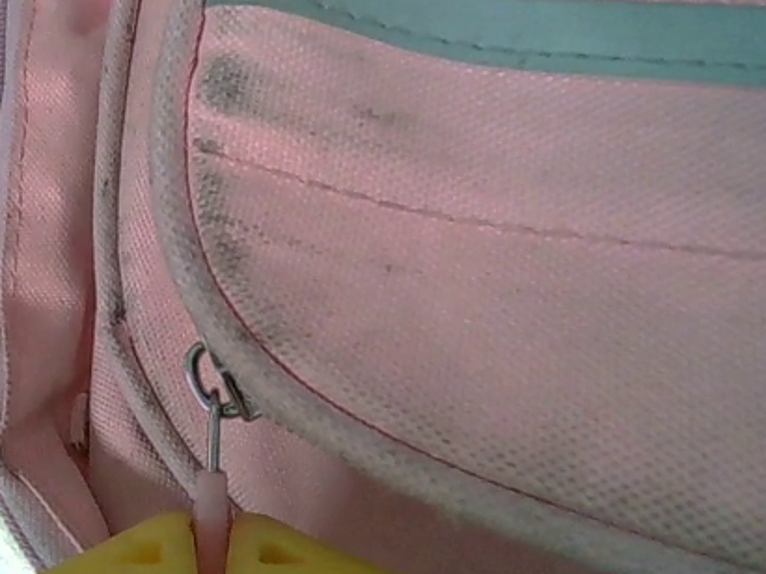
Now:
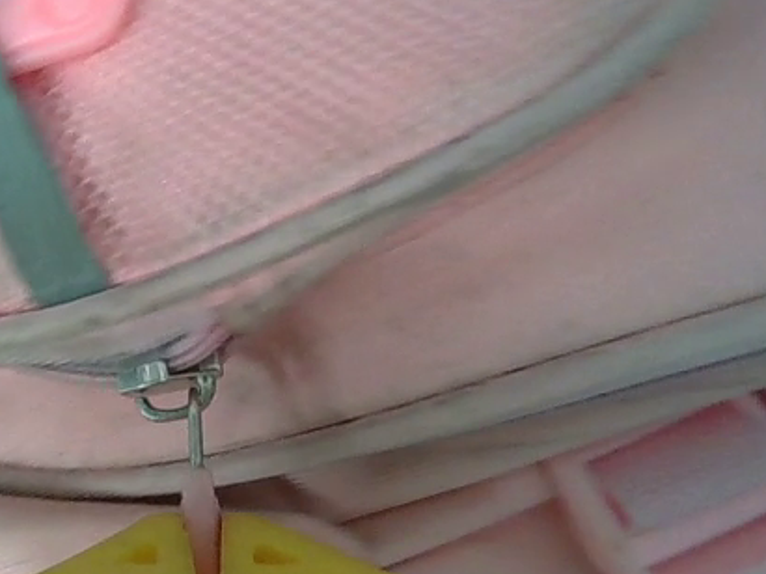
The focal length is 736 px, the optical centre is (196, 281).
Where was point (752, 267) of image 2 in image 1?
out of view
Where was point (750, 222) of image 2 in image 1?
out of view
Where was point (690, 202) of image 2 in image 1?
out of view
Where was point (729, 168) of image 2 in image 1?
out of view
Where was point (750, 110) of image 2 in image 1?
out of view
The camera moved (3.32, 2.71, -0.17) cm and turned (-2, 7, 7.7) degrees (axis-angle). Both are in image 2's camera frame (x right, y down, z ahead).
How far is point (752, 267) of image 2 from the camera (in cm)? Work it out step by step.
In image 1: out of view, so can't triangulate
Estimated depth ≈ 8.9 cm
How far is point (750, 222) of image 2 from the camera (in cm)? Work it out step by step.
In image 1: out of view, so can't triangulate
Estimated depth ≈ 8.9 cm
